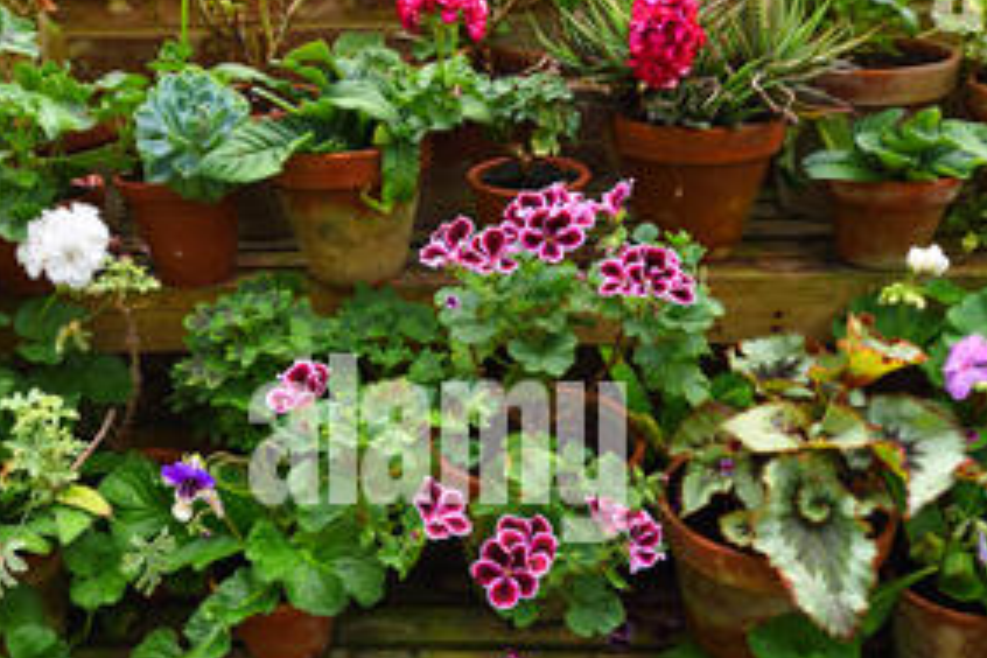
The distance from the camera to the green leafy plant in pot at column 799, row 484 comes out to 86 cm.
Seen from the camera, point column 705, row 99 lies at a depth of 98 cm.
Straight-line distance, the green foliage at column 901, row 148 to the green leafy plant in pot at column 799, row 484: 31 cm.
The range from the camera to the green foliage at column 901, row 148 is 96 cm.
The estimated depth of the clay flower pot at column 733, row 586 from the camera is 90 cm.
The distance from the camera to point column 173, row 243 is 102 cm.
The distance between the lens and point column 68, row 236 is 91 cm.
